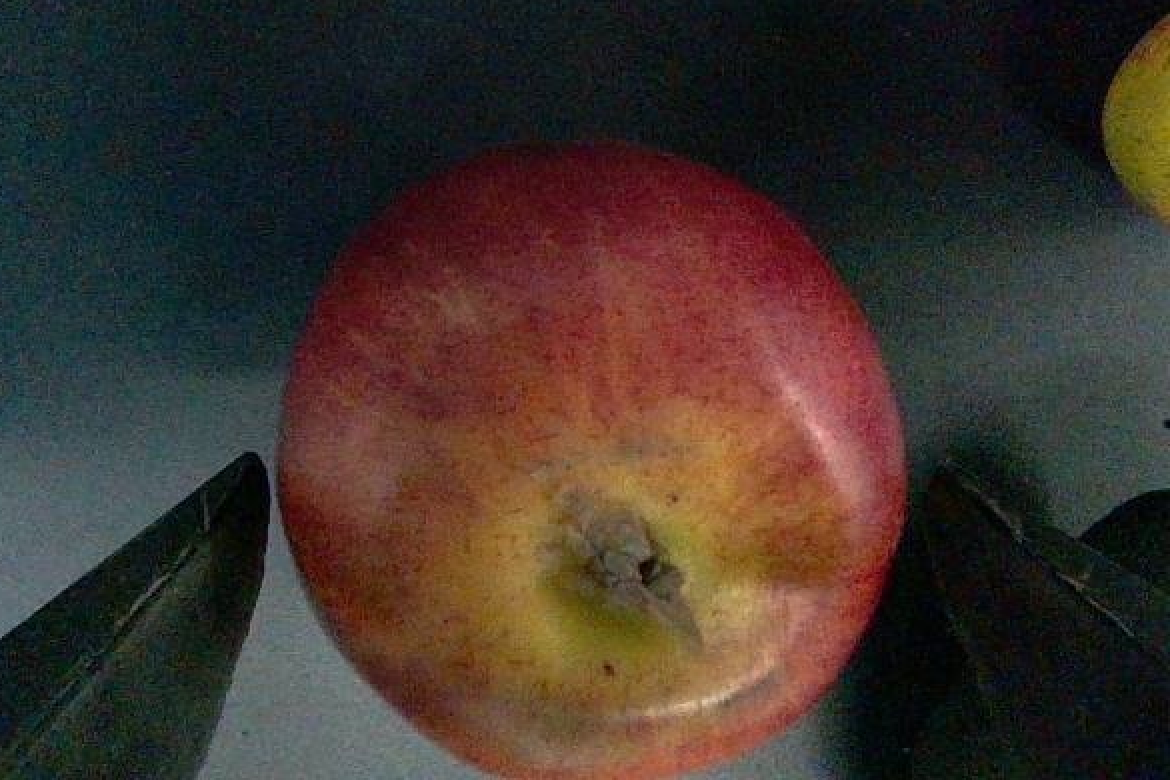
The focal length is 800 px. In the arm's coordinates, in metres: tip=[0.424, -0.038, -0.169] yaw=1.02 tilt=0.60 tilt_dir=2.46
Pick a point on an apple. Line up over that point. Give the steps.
Apple: pixel (589, 463)
Going straight down, the gripper lands at: (592, 488)
Gap right in the image ≈ -0.006 m
Gap up in the image ≈ 0.007 m
Image right, in the arm's axes = (cos(yaw), sin(yaw)) = (cos(1.02), sin(1.02)) = (0.523, 0.852)
Image up, in the arm's axes = (-sin(yaw), cos(yaw)) = (-0.852, 0.523)
Move = gap right × image right + gap up × image up = -0.006 × (0.523, 0.852) + 0.007 × (-0.852, 0.523) = (-0.009, -0.001) m
Target = tip + move = (0.424, -0.038) + (-0.009, -0.001) = (0.415, -0.039) m
Distance to move = √((-0.009)² + (-0.001)²) = 0.009 m
Lined up to begin with (within 0.02 m)? 0.009 < 0.02, so yes
